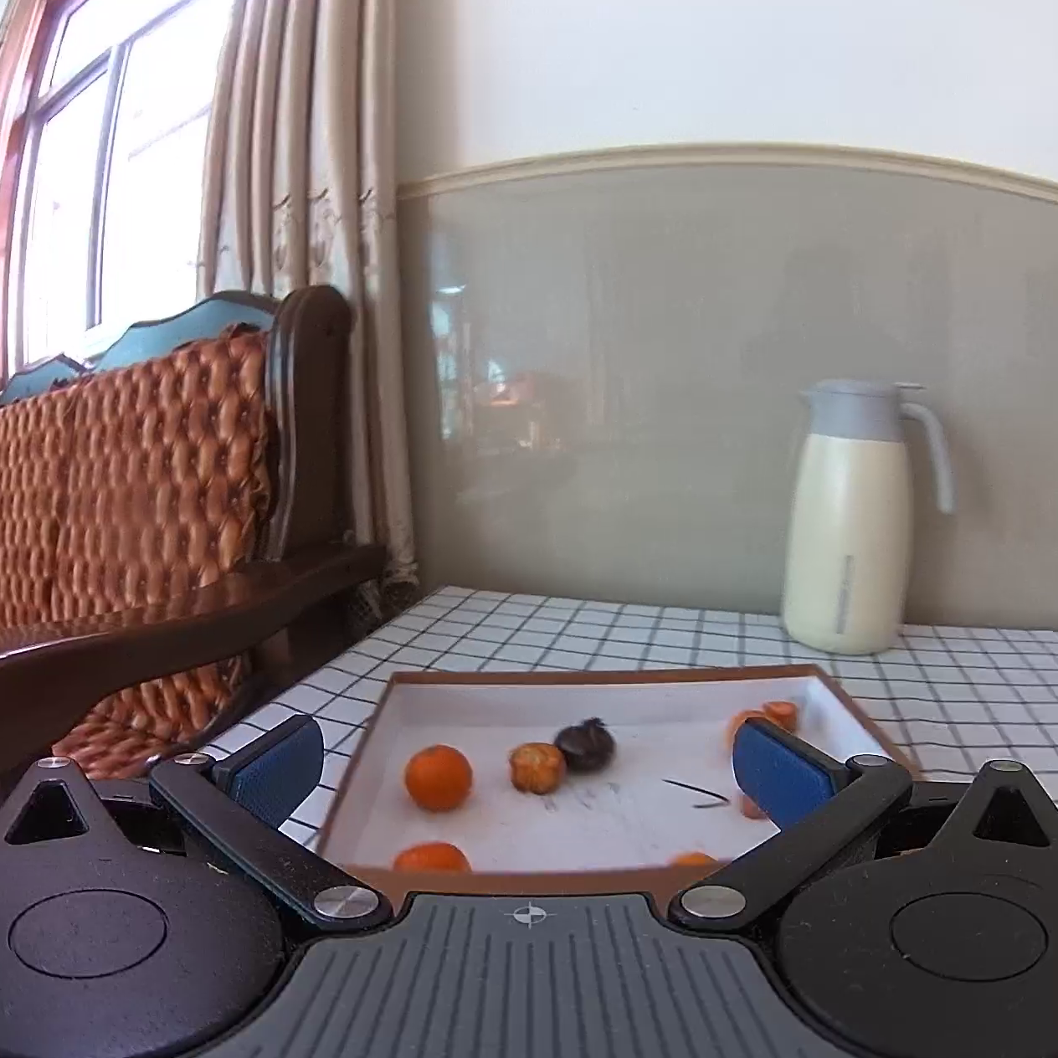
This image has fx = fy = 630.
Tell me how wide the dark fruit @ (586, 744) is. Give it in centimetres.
Around 3.5 cm across.
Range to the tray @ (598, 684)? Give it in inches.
Close to 17.9 in.
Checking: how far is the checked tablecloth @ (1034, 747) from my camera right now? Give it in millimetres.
Approximately 367 mm.
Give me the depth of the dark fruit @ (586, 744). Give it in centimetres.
Maybe 39.7 cm.
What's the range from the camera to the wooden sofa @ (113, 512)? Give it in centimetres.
Maybe 75.5 cm.
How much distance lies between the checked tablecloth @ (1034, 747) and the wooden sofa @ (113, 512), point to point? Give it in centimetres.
My estimate is 109.7 cm.
